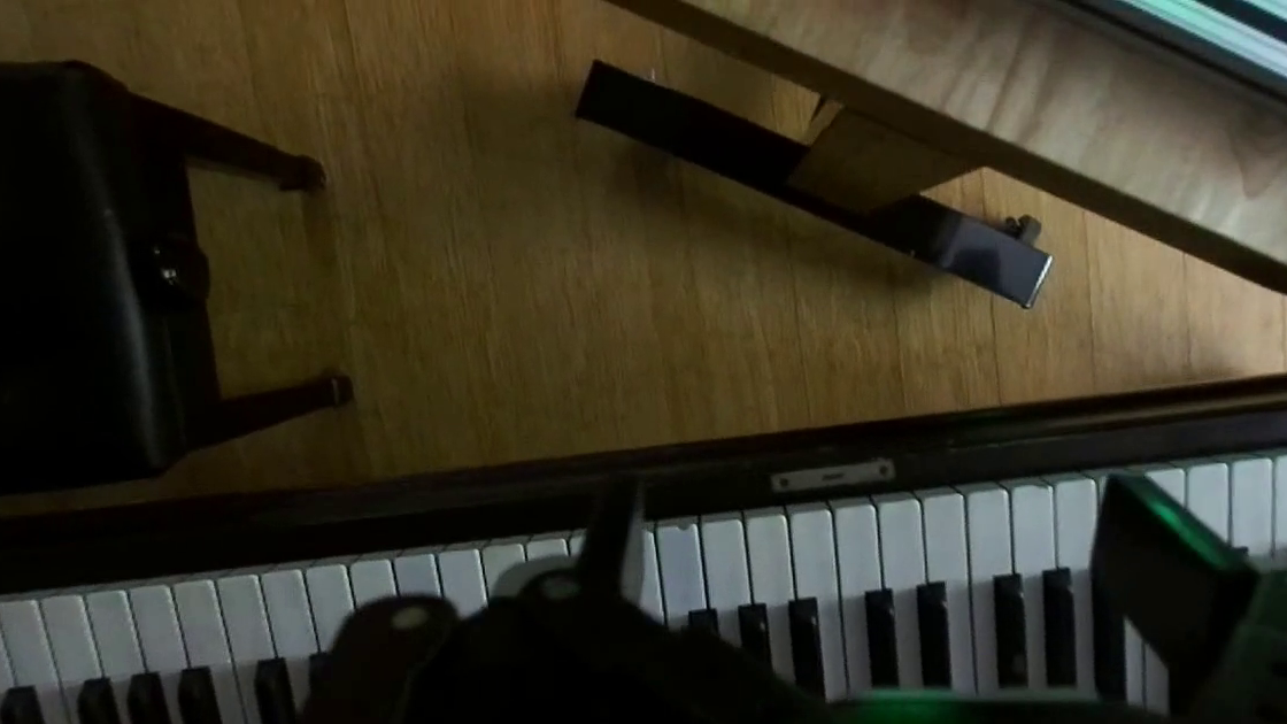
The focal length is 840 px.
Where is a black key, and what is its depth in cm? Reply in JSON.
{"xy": [877, 599], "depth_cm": 44.8}
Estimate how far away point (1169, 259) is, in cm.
117.9
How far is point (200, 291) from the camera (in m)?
0.814
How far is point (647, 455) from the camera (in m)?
0.494
